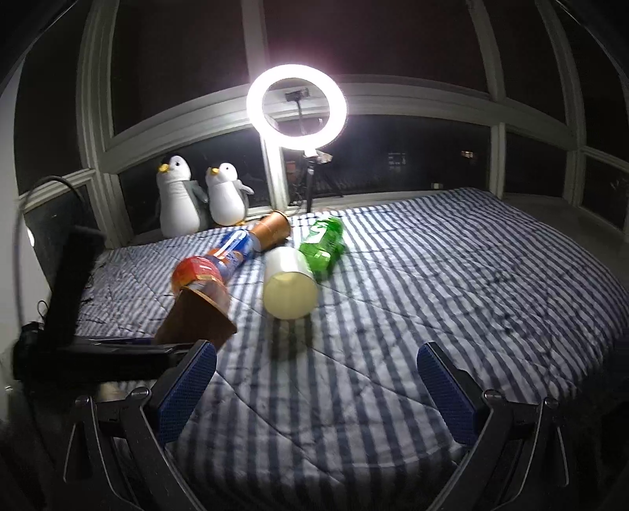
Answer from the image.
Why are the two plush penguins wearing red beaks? Their beaks are yellow, not red.
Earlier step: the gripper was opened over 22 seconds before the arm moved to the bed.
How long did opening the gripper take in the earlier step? 22 seconds
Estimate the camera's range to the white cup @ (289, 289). About 303 mm.
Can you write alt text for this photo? A robot gripper faces a cluster of cups and drink containers on a patterned bedspread, with soft toys and a lamp by dark windows.
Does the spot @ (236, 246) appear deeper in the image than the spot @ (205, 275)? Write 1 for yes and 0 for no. 1
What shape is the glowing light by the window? It is a ring with an open centre.
